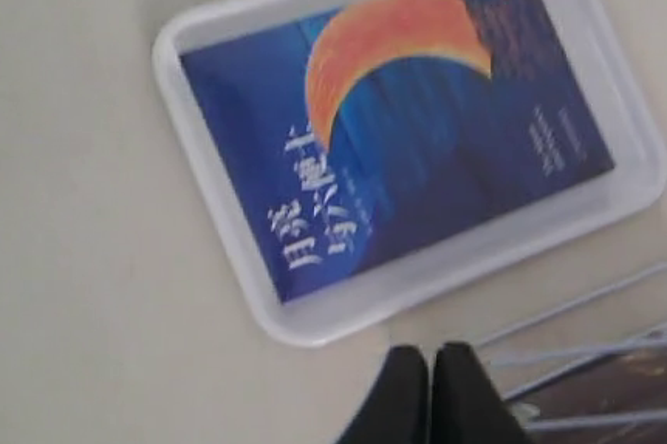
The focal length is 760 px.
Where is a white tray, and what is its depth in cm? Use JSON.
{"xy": [356, 303], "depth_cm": 40.8}
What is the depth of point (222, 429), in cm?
39.0
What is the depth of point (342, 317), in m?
0.406
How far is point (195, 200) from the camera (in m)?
0.403
